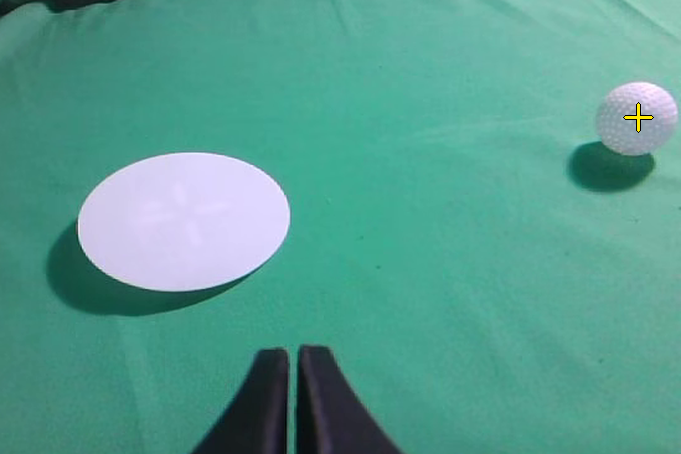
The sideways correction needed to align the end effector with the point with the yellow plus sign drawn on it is 185 mm to the right.
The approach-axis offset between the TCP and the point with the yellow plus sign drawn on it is 229 mm.
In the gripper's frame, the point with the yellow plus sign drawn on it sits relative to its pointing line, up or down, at 13 mm up.
